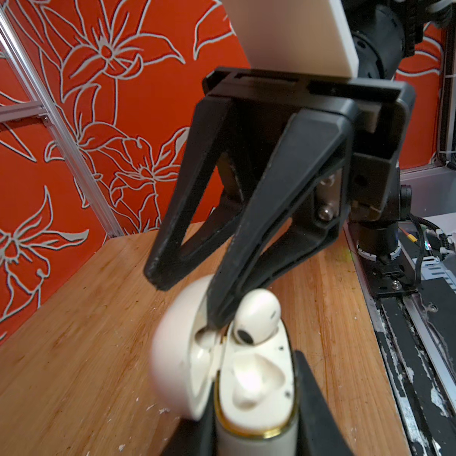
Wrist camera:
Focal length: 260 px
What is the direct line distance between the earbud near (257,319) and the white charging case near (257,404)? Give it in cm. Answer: 2.4 cm
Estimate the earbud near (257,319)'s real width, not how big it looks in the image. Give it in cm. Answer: 1.4 cm
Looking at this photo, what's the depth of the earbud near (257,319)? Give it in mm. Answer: 84 mm
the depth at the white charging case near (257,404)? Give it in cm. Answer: 6.4 cm
